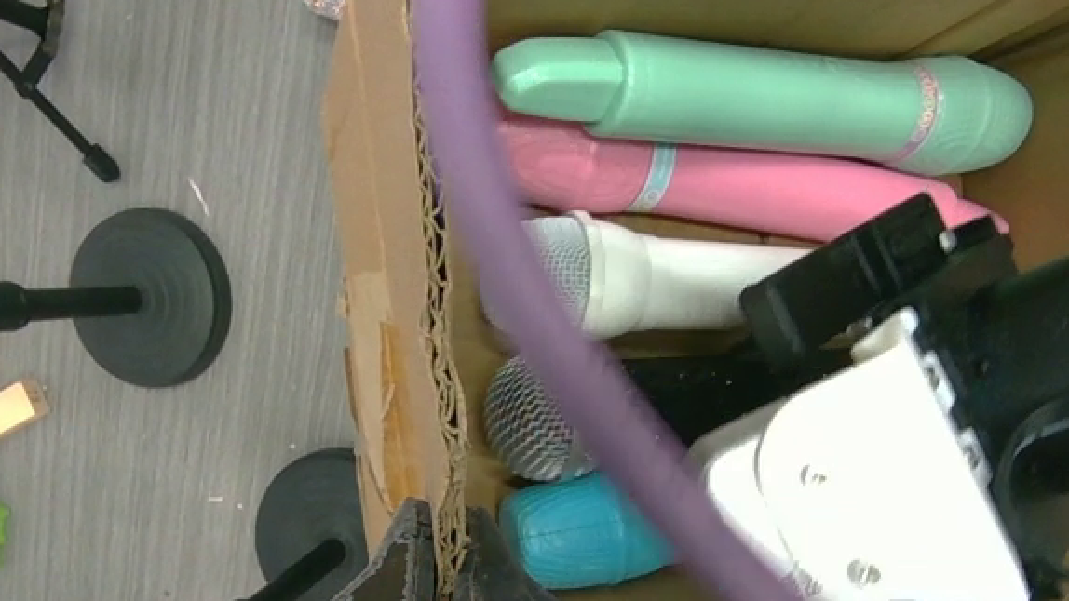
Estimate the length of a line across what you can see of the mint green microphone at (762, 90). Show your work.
Actual size: about 3.1 cm
Edge pixels: (758, 148), (765, 52)
Size in the image = sqrt((765 - 758)^2 + (148 - 52)^2) = 96 px
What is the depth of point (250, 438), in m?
0.496
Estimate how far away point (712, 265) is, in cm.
28.6
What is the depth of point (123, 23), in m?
0.477
